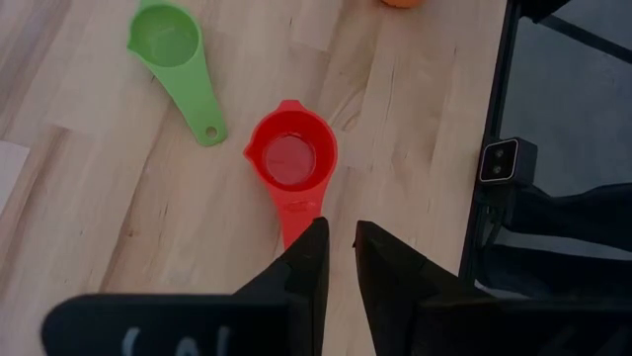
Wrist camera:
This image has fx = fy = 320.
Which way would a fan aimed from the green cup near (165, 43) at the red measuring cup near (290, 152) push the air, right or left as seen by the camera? right
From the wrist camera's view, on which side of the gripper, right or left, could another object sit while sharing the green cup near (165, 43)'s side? left
